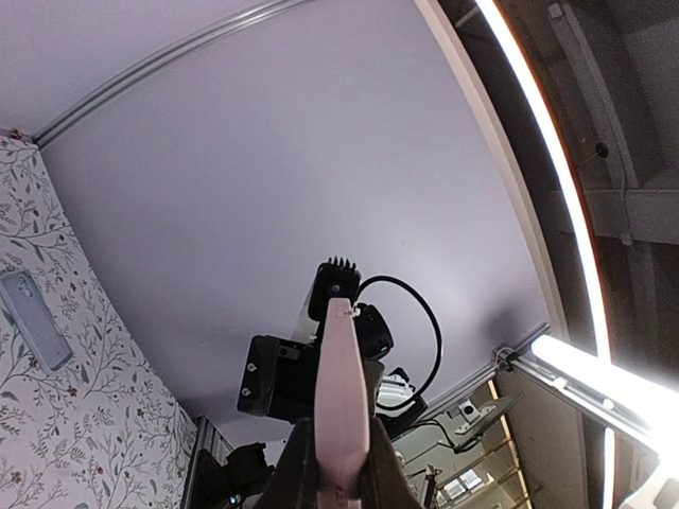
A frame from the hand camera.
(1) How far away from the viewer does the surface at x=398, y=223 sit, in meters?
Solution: 0.791
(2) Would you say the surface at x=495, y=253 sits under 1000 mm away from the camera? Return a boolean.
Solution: True
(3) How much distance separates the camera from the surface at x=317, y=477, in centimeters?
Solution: 6.8
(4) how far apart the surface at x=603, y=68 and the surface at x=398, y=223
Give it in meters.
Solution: 1.927
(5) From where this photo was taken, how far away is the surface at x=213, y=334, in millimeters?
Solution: 729
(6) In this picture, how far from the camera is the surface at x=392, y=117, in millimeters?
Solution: 761
